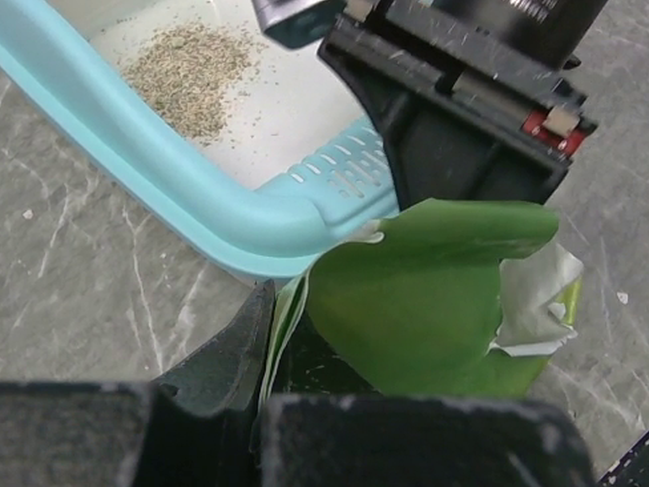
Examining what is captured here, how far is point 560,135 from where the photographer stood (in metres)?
0.176

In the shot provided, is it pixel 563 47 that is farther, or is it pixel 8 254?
pixel 8 254

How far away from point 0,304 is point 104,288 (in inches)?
3.28

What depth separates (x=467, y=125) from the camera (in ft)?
0.623

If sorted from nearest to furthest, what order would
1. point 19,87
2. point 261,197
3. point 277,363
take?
1. point 277,363
2. point 261,197
3. point 19,87

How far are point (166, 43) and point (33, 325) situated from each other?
0.332 metres

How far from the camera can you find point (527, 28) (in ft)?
0.593

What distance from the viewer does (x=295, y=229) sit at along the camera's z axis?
31.3 centimetres

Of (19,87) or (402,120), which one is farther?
(19,87)

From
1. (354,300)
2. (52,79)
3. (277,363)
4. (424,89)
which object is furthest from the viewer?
(52,79)

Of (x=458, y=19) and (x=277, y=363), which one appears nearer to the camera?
(x=277, y=363)

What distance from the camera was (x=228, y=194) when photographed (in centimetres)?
32.0

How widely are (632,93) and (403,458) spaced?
0.614 metres

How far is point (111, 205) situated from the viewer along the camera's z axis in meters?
0.457

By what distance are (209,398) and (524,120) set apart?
15.2cm

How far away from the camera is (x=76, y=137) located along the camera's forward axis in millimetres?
374

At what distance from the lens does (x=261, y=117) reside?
0.508 m

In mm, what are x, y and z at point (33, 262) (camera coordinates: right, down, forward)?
(-244, 16, 425)

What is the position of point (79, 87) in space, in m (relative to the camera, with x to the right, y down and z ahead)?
(-0.169, -0.108, 0.349)

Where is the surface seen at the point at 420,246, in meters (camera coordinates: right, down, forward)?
(0.028, 0.001, 0.151)

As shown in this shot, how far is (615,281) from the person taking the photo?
1.391ft

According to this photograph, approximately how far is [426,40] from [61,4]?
50.1 cm

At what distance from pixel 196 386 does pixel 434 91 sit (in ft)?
0.471
